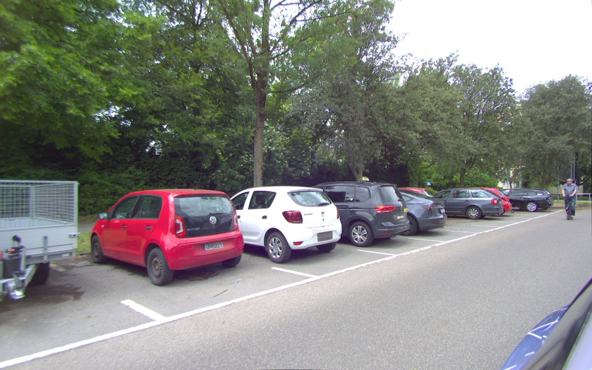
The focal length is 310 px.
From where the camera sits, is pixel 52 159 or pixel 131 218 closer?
pixel 131 218

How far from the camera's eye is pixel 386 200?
24.9ft

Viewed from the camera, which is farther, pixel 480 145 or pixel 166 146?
pixel 480 145

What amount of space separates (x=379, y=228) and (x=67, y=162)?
1372 cm

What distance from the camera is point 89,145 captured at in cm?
1182

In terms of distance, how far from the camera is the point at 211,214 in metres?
5.19

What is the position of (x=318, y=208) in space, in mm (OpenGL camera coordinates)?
(544, -535, -6326)

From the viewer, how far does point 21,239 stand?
12.6 feet

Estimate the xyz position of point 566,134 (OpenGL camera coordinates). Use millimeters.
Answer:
(19984, 3308, -22284)

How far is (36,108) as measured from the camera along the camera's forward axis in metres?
9.39

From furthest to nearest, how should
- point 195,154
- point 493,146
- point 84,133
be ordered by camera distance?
point 493,146
point 195,154
point 84,133

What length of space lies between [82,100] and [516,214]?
20922 millimetres

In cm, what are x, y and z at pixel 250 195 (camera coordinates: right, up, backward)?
(-96, -31, -705)

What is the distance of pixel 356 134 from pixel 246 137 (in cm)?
582

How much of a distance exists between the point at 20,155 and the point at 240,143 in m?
8.91

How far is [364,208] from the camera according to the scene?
7757 millimetres

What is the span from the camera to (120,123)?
14671 millimetres

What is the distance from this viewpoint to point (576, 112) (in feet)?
73.6

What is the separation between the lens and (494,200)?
1410 cm

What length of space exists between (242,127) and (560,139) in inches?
902

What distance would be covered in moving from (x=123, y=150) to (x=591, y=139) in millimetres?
29649

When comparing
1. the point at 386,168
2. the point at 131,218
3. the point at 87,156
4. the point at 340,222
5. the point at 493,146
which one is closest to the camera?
the point at 131,218

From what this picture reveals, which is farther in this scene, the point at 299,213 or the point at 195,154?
the point at 195,154
